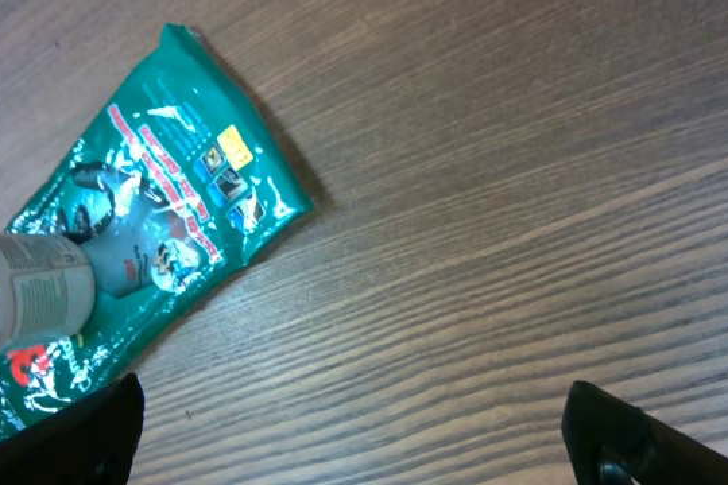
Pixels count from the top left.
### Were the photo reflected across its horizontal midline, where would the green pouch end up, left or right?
left

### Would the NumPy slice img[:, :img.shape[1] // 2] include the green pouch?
yes

